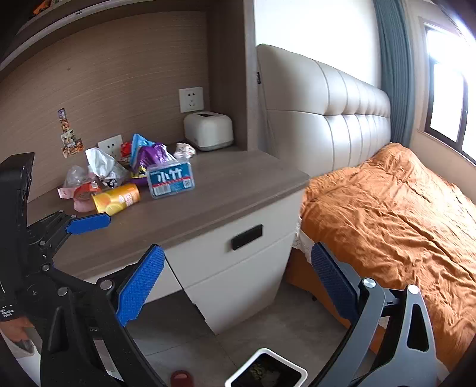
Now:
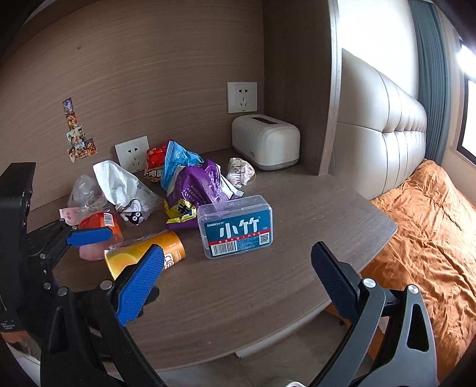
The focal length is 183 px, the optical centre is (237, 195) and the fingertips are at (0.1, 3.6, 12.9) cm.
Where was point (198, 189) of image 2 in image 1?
[150, 159]
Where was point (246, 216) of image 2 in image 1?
[173, 167]
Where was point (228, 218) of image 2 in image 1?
[162, 169]
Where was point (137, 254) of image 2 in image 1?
[111, 194]
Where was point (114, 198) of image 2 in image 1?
[98, 172]
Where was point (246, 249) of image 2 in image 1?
[176, 190]
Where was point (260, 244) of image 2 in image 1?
[185, 187]
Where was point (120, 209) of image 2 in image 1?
[102, 178]
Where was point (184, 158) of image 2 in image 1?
[144, 145]
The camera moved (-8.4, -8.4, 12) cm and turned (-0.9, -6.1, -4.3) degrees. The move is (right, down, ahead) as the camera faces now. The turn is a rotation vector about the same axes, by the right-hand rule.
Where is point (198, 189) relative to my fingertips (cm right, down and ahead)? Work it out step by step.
In image 1: (150, 159)
Lens distortion: too large to triangulate
Depth ≈ 23.6 cm
Right of the camera = (x - centre x) · depth / focal length = (198 - 237) · 23.6 / 183 = -5.0 cm
Down from the camera = (y - centre y) · depth / focal length = (189 - 195) · 23.6 / 183 = -0.8 cm
From the fingertips = (right, down, depth) - fingertips = (-5.0, -0.8, 23.6) - (0.1, 3.6, 12.9) = (-5.1, -4.4, 10.7) cm
If I closed now, would that point be between the fingertips? no
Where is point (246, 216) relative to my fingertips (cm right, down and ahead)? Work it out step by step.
In image 1: (173, 167)
Lens distortion: small
With the camera's turn undone = (173, 167) rotated by (0.9, 6.1, 4.3) degrees = (196, 161)
Parallax in y = 161 - 216 = -55 px
Pixels from centre = 161 - 195 = -34 px
Depth = (focal length · move down - pixels from centre · move ahead) / parallax = (183 · (-8.4) - (-34) · 12) / (-55) = (-1537.2 - (-408)) / (-55) = -1129.2 / (-55) = 20.5 cm
Right of the camera = (x - centre x) · depth / focal length = (246 - 237) · 20.5 / 183 = 1.0 cm
Down from the camera = (y - centre y) · depth / focal length = (216 - 195) · 20.5 / 183 = 2.4 cm
From the fingertips = (right, down, depth) - fingertips = (1.0, 2.4, 20.5) - (0.1, 3.6, 12.9) = (0.9, -1.2, 7.6) cm
If I closed now, would that point be between the fingertips? no
